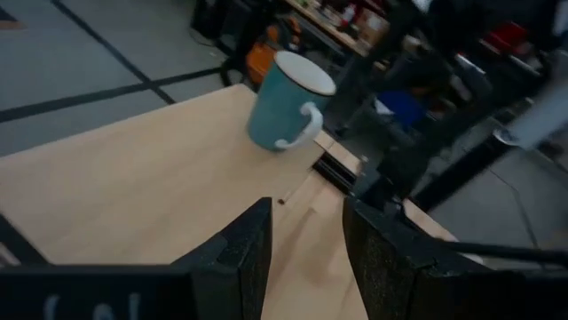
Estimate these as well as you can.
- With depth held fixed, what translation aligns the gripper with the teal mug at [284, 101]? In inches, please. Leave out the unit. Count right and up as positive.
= [-0.5, 0.1]
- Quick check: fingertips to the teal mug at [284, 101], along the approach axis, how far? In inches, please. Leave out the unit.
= 11.1
